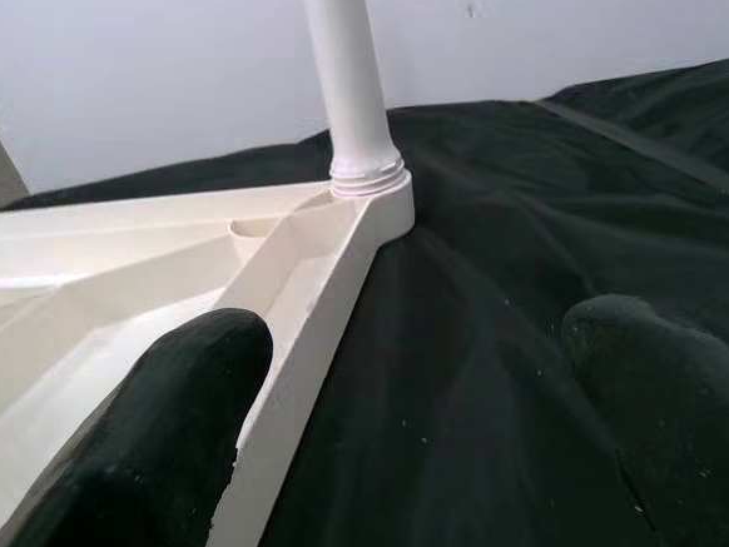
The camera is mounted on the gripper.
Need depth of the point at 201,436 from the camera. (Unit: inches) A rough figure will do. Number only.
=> 3
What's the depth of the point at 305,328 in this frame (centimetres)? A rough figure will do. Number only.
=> 19
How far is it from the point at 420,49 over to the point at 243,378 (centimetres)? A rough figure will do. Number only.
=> 56
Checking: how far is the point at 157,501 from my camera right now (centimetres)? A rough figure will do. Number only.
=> 6
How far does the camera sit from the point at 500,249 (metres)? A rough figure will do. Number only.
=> 0.28
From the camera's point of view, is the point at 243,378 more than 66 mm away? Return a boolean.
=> True
